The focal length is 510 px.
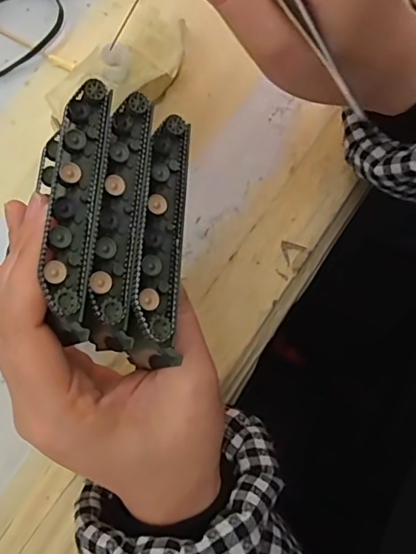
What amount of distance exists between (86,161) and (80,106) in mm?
20

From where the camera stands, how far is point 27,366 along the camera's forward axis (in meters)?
0.168

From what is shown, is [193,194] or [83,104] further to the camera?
[193,194]

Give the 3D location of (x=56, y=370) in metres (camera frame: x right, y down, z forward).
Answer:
(-0.053, 0.032, 0.174)

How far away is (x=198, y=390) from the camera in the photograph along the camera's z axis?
7.68 inches

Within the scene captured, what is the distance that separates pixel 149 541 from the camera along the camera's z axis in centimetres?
20.0

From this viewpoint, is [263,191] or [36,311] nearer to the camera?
[36,311]

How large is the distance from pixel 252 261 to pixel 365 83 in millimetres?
109

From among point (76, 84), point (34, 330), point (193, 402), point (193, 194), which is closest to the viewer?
point (34, 330)

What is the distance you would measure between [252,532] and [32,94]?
0.256 meters

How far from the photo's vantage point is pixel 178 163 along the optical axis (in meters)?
0.203

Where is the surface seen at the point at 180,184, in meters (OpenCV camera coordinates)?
(-0.011, -0.037, 0.202)

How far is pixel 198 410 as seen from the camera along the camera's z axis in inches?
7.64

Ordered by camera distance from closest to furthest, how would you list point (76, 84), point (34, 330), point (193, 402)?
1. point (34, 330)
2. point (193, 402)
3. point (76, 84)

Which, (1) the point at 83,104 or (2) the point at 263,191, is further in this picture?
(2) the point at 263,191

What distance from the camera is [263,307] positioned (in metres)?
0.281

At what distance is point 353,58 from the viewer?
20.1 centimetres

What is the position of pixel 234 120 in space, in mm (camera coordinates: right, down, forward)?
(14, -91, 297)

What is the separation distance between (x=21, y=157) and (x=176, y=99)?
98mm

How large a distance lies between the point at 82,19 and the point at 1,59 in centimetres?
5.6

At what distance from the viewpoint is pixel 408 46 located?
0.221 meters

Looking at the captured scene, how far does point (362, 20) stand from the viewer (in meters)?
0.195

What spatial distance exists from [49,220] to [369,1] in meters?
0.142
